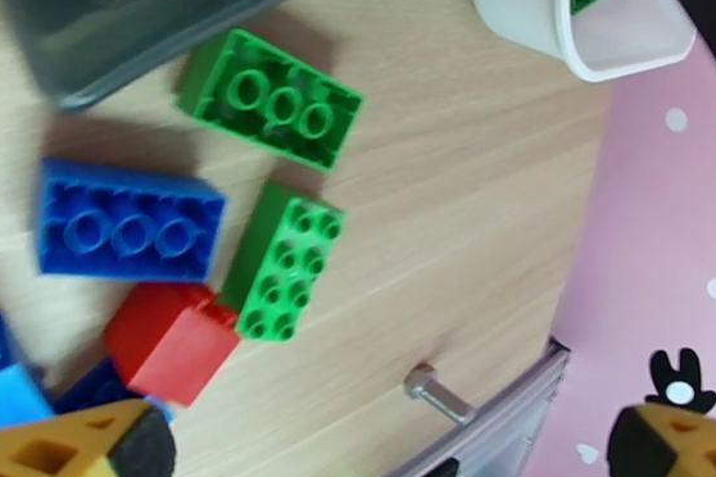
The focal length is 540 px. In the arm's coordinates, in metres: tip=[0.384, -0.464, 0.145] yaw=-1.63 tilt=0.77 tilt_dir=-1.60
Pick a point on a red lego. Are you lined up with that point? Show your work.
Red lego: pixel (170, 337)
Going straight down, the gripper lands at: (154, 220)
Error right in the image ≈ -0.008 m, after correcting for the viewing angle (in raw pixels, the point is right of the landing spot)
Error up in the image ≈ -0.041 m
Image right, in the arm's axes = (cos(yaw), sin(yaw)) = (cos(-1.63), sin(-1.63)) = (-0.059, -0.998)
Image up, in the arm's axes = (-sin(yaw), cos(yaw)) = (0.998, -0.059)
Move = error right × image right + error up × image up = -0.008 × (-0.059, -0.998) + (-0.041) × (0.998, -0.059) = (-0.040, 0.010) m
Target = tip + move = (0.384, -0.464) + (-0.040, 0.010) = (0.344, -0.454) m
Length of the move = √((-0.040)² + 0.010²) = 0.041 m
Lined up (within 0.02 m)? 0.041 ≥ 0.02, so no
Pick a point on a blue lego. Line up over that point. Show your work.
Blue lego: pixel (109, 223)
Going straight down, the gripper lands at: (154, 220)
Error right in the image ≈ -0.014 m
Error up in the image ≈ 0.004 m
Image right, in the arm's axes = (cos(yaw), sin(yaw)) = (cos(-1.63), sin(-1.63)) = (-0.059, -0.998)
Image up, in the arm's axes = (-sin(yaw), cos(yaw)) = (0.998, -0.059)
Move = error right × image right + error up × image up = -0.014 × (-0.059, -0.998) + 0.004 × (0.998, -0.059) = (0.005, 0.014) m
Target = tip + move = (0.384, -0.464) + (0.005, 0.014) = (0.389, -0.450) m
Length of the move = √(0.005² + 0.014²) = 0.015 m
Lined up already (within 0.02 m)? 0.015 < 0.02, so yes
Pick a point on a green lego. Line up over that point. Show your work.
Green lego: pixel (245, 87)
Going straight down, the gripper lands at: (154, 220)
Error right in the image ≈ 0.042 m
Error up in the image ≈ 0.034 m
Image right, in the arm's axes = (cos(yaw), sin(yaw)) = (cos(-1.63), sin(-1.63)) = (-0.059, -0.998)
Image up, in the arm's axes = (-sin(yaw), cos(yaw)) = (0.998, -0.059)
Move = error right × image right + error up × image up = 0.042 × (-0.059, -0.998) + 0.034 × (0.998, -0.059) = (0.031, -0.044) m
Target = tip + move = (0.384, -0.464) + (0.031, -0.044) = (0.415, -0.508) m
Length of the move = √(0.031² + (-0.044)²) = 0.054 m
Lined up already (within 0.02 m)? 0.054 ≥ 0.02, so no
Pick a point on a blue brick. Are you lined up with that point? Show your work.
Blue brick: pixel (99, 389)
Going straight down, the gripper lands at: (154, 220)
Error right in the image ≈ -0.038 m
Error up in the image ≈ -0.067 m
Image right, in the arm's axes = (cos(yaw), sin(yaw)) = (cos(-1.63), sin(-1.63)) = (-0.059, -0.998)
Image up, in the arm's axes = (-sin(yaw), cos(yaw)) = (0.998, -0.059)
Move = error right × image right + error up × image up = -0.038 × (-0.059, -0.998) + (-0.067) × (0.998, -0.059) = (-0.065, 0.042) m
Target = tip + move = (0.384, -0.464) + (-0.065, 0.042) = (0.319, -0.422) m
Length of the move = √((-0.065)² + 0.042²) = 0.077 m
Lined up (within 0.02 m)? 0.077 ≥ 0.02, so no
